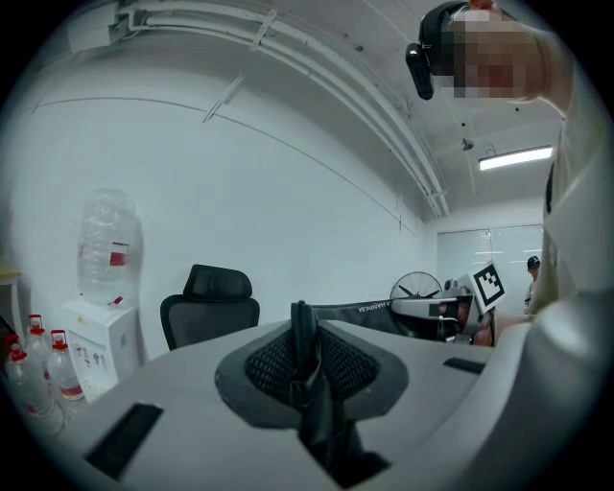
- Give me the direct distance from the spot at column 219, row 210 to the chair seen at column 212, row 312. Tell me briefly.
- Close to 58.4 centimeters.
- How far back from the lens is the chair seen at column 212, row 312? Tell me briefly.
- About 61.9 centimeters from the camera.
- Where along the depth axis is the spot at column 371, row 286, counting from the camera? Tell me briefly.
- 151.4 centimeters or so.
- Which of the spot at column 426, row 254 and the spot at column 219, row 210 is at the front, depth-wise? Answer in a sentence.
- It looks like the spot at column 219, row 210 is nearer.
- What is the depth value of the spot at column 331, row 253? Tell me briefly.
- Looks like 123.3 centimeters.
- Quick one: depth of the spot at column 301, row 259? Tell me briefly.
- Somewhere near 107.3 centimeters.
- Tell me the distance from the viewpoint to the spot at column 301, row 170. Tell me briefly.
- Maybe 114.0 centimeters.
